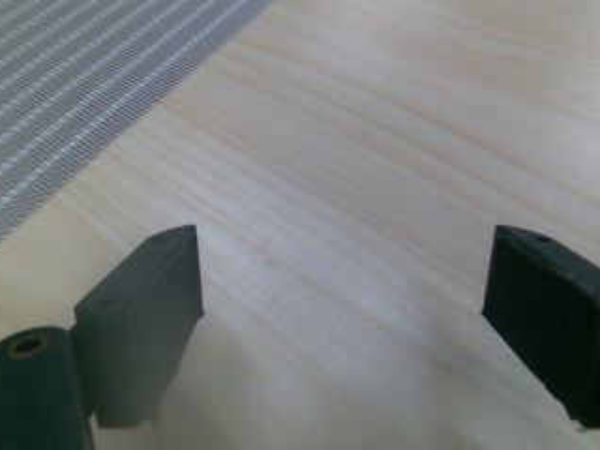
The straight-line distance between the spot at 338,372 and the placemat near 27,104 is 6.5 in.
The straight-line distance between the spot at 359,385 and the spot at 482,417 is 1.3 in.
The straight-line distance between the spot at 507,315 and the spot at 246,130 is 4.4 in.
